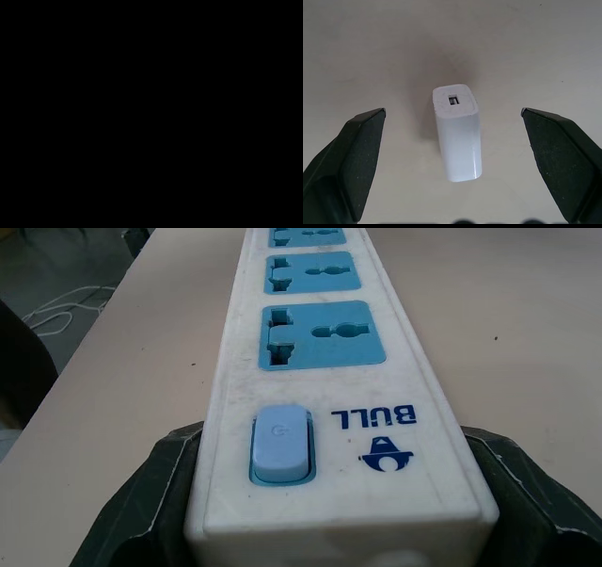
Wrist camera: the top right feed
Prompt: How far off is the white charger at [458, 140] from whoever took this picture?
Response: 109 millimetres

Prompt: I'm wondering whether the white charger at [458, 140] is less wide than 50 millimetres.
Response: Yes

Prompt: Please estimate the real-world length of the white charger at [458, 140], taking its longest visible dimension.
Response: 57 millimetres

